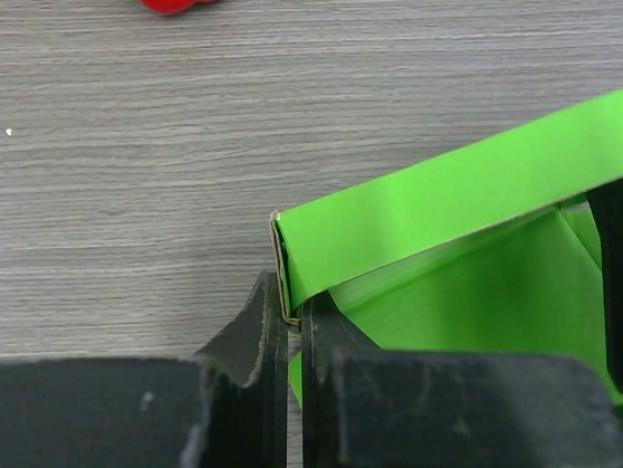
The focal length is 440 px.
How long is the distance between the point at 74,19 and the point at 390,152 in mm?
161

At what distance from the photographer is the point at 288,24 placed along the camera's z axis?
0.685 feet

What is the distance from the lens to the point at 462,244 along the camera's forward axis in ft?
0.604

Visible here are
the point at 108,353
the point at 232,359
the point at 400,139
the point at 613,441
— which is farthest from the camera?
the point at 400,139

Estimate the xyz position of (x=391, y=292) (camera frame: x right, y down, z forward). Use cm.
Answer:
(3.3, 2.4, 18.0)

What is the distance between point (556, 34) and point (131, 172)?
0.213 meters

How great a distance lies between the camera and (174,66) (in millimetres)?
201

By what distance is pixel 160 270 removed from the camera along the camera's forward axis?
180mm

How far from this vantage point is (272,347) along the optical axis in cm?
8.7

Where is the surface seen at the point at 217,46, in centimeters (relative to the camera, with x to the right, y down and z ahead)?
(-4.4, -8.8, 20.4)

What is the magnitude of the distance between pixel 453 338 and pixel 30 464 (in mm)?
169

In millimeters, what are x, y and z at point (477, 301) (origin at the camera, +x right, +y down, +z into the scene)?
(68, 28, 181)

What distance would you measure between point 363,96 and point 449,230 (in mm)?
115

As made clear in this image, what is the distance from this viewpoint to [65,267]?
0.178m

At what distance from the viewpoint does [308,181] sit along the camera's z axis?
19.2 centimetres

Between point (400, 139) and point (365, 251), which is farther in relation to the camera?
point (400, 139)

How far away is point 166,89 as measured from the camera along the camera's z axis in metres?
0.198

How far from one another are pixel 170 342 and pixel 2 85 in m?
0.140

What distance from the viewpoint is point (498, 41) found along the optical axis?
212mm

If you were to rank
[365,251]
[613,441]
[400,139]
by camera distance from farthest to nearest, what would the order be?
1. [400,139]
2. [365,251]
3. [613,441]

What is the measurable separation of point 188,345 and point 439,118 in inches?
5.82

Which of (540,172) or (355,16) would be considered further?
(355,16)
